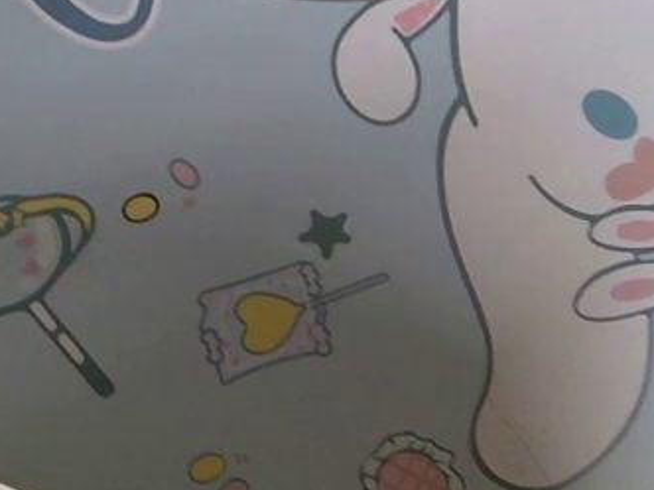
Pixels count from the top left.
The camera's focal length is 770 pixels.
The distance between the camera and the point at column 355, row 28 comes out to 9.2 cm.
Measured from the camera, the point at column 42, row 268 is 8.3 cm away.
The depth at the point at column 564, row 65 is 9.8 cm.
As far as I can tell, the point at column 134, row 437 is 8.4 cm from the camera.
